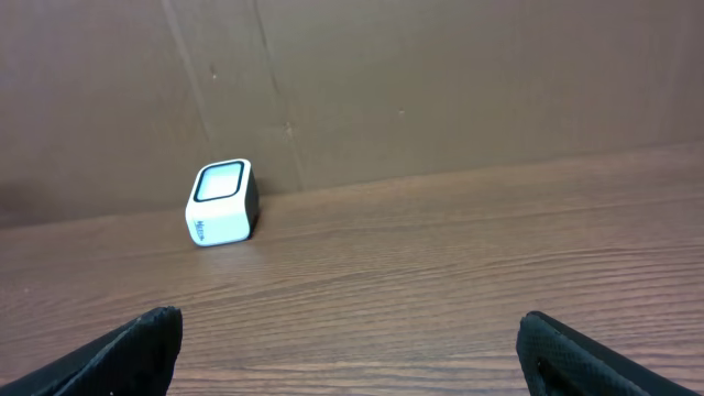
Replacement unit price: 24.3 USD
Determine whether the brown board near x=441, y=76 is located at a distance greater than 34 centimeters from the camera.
Yes
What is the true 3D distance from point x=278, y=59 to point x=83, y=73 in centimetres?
34.8 centimeters
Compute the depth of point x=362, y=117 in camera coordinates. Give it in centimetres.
58.6 centimeters
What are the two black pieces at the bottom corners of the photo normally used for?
gripping and holding objects
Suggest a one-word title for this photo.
Cube
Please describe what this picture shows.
A small white block-shaped object with a pale blue panel on top sits on a brown wood-grain surface in front of a plain brown panel, with two black gripper fingers at the bottom corners.
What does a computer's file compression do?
It makes files take up less storage space by encoding their data more efficiently.
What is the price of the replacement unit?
The replacement unit costs 24.3 USD.
